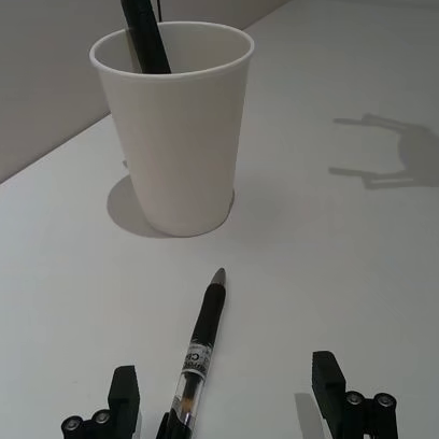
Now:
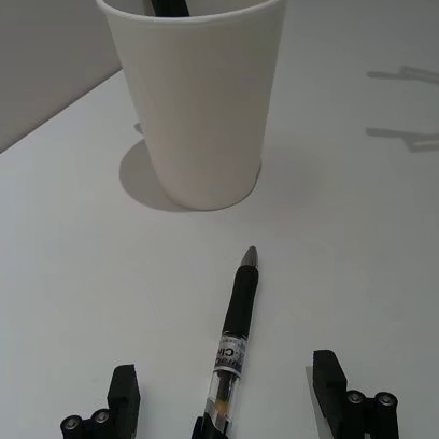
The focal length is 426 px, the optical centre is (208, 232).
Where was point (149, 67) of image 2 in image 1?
[133, 112]
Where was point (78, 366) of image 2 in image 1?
[62, 369]
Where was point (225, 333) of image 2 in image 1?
[193, 340]
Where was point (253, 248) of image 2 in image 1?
[222, 269]
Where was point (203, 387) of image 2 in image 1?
[173, 388]
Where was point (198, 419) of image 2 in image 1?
[165, 414]
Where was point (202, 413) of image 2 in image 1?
[169, 409]
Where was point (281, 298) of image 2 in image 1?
[246, 313]
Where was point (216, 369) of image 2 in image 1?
[184, 371]
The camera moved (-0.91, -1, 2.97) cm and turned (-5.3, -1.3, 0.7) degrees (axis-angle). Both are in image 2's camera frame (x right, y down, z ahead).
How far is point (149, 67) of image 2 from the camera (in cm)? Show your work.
In image 1: (133, 112)
Lens distortion: small
Without the rotation = (133, 112) rotated by (5.3, 1.3, -0.7) degrees = (139, 70)
Parallax in x = 139 − 149 = -10 px
Pixels from centre = 139 − 208 = -69 px
Depth = (focal length × move right − pixels from centre × move ahead) / parallax = (426 × (-0.91) − (-69) × 2.97) / (-10) = (-387.66 − (-204.93)) / (-10) = -182.73 / (-10) = 18.3 cm
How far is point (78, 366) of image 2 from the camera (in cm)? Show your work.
In image 1: (62, 369)
Lens distortion: small
Without the rotation = (62, 369) rotated by (5.3, 1.3, -0.7) degrees = (78, 327)
Parallax in y = 327 − 366 = -39 px
Pixels from centre = 327 − 232 = 95 px
Depth = (focal length × move down − pixels from centre × move ahead) / parallax = (426 × (-1) − 95 × 2.97) / (-39) = (-426 − 282.15) / (-39) = -708.15 / (-39) = 18.2 cm
